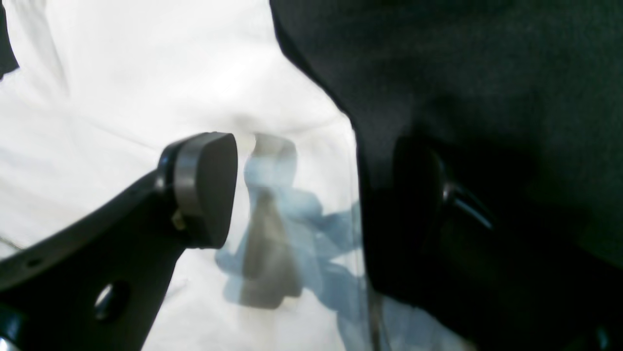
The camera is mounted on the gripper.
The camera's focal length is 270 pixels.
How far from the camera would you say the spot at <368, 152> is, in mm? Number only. 122
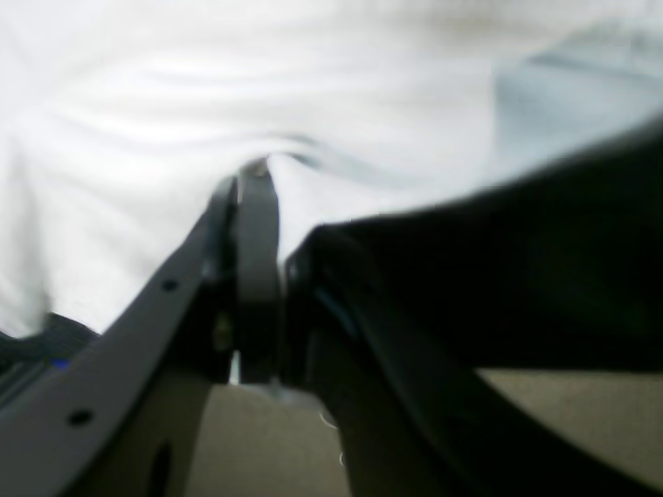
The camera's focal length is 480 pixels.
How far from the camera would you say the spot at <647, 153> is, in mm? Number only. 111
